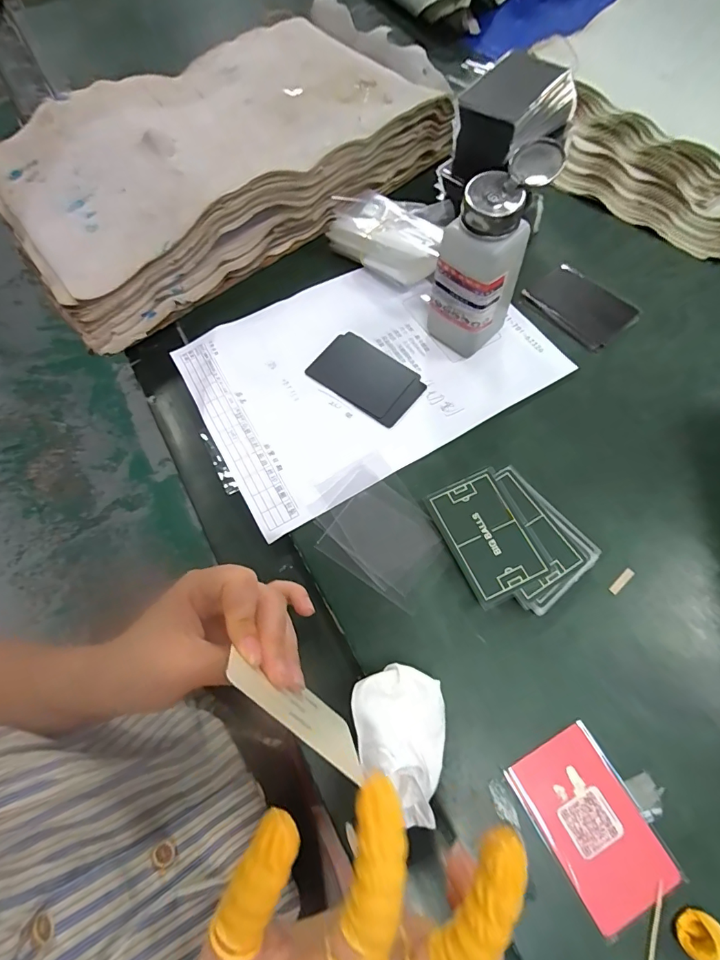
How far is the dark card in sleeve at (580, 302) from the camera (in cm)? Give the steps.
Edges: (543, 276), (619, 333)
Real span ~ 8.8 cm
Span in the image = sqrt((619 - 543)**2 + (333 - 276)**2) = 95 px
Focal length ~ 440 px
Depth = focal length * real span / span in the image = 440 * 8.8 / 95 = 40.8 cm
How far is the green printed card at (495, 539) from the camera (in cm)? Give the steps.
Edges: (452, 484), (515, 593)
Real span ~ 8.8 cm
Span in the image = sqrt((515 - 452)**2 + (593 - 484)**2) = 126 px
Depth = focal length * real span / span in the image = 440 * 8.8 / 126 = 30.7 cm
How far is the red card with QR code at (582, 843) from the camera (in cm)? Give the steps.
Edges: (539, 745), (646, 911)
Real span ~ 11.3 cm
Span in the image = sqrt((646 - 539)**2 + (911 - 745)**2) = 197 px
Depth = focal length * real span / span in the image = 440 * 11.3 / 197 = 25.2 cm
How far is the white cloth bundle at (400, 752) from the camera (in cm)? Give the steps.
Edges: (406, 665), (406, 828)
Real span ~ 9.6 cm
Span in the image = 828 - 665 = 163 px
Depth = focal length * real span / span in the image = 440 * 9.6 / 163 = 25.9 cm
